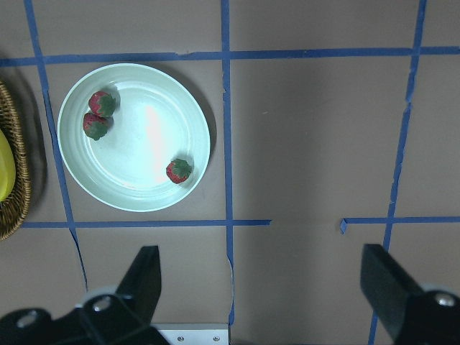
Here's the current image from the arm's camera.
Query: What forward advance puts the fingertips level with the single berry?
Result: 0.280 meters
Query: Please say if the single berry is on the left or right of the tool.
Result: Left
